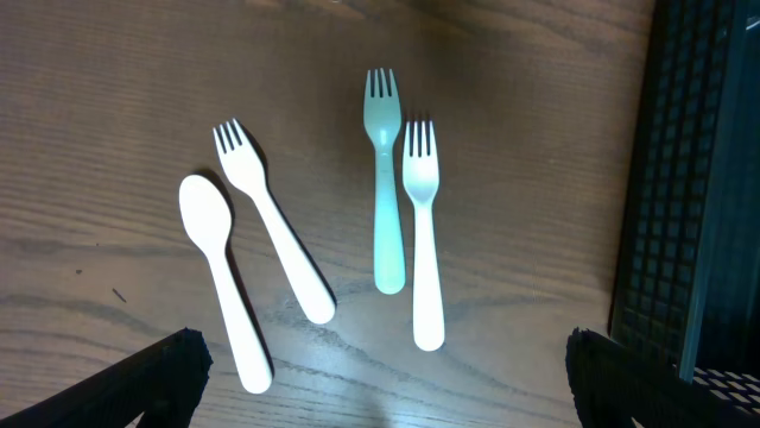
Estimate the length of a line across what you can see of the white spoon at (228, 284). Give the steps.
Actual size ≈ 16.1 cm
Opposite edges: (192, 175), (264, 390)
Size in pixels = sqrt((264 - 192)^2 + (390 - 175)^2) = 227 px
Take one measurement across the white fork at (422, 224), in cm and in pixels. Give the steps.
Actual size ≈ 15.2 cm
Opposite edges: (419, 138), (427, 349)
Size in pixels = sqrt((427 - 419)^2 + (349 - 138)^2) = 211 px
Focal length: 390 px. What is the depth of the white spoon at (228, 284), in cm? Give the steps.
Depth = focal length * actual size / size in pixels = 390 * 16.1 / 227 = 27.7 cm
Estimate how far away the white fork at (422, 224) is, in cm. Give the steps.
Depth = focal length * actual size / size in pixels = 390 * 15.2 / 211 = 28.1 cm
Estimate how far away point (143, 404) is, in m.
0.073
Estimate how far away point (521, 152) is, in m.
0.279
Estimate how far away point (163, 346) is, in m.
0.080
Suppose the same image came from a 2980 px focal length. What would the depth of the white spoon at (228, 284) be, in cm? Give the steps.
Depth = focal length * actual size / size in pixels = 2980 * 16.1 / 227 = 211.4 cm
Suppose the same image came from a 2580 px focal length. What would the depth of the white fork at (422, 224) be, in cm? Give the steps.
Depth = focal length * actual size / size in pixels = 2580 * 15.2 / 211 = 185.9 cm
